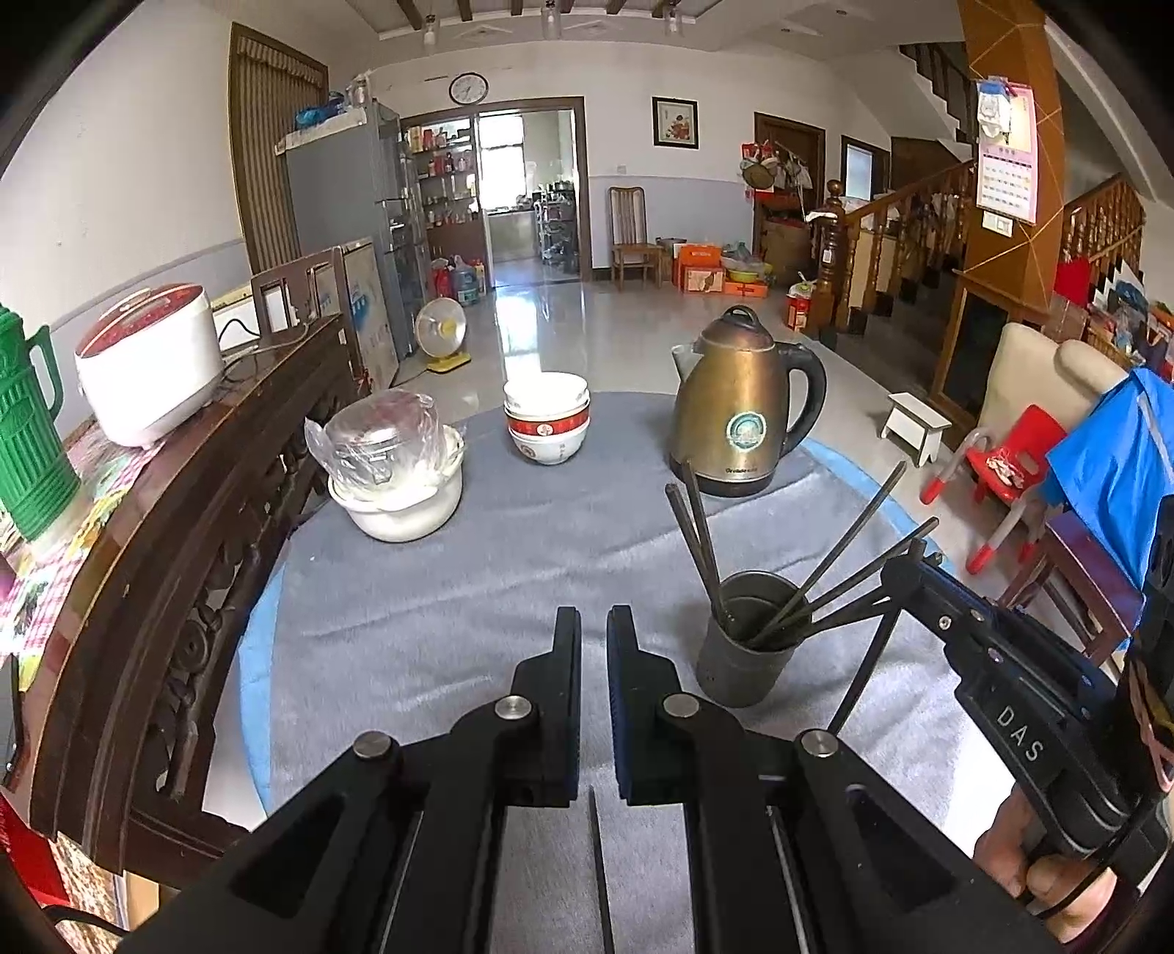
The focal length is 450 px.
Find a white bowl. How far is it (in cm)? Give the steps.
Position in the image: (556, 448)
Edge pixels: (519, 449), (583, 440)
Size in the image = √((583 − 519)² + (449 − 440)²) = 65 px
Actual size ≈ 9.0 cm
Depth = focal length × actual size ÷ size in the image = 450 × 9.0 ÷ 65 = 62.3 cm
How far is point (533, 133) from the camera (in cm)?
335.6
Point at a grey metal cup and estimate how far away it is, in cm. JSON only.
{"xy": [735, 677], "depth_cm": 33.0}
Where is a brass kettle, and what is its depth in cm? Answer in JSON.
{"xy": [731, 409], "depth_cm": 51.3}
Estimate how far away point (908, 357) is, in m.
2.148
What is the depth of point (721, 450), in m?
0.544
